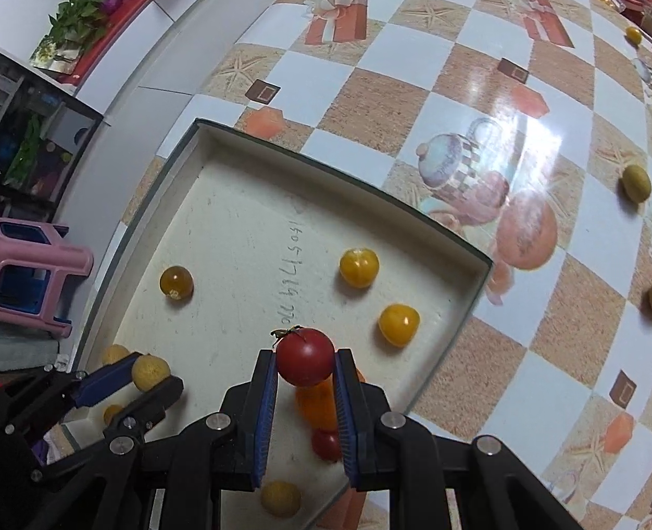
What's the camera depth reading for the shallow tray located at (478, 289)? 0.146 m
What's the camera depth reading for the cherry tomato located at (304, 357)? 0.112 m
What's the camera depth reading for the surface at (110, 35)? 0.845 m
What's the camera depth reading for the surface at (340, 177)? 0.172 m
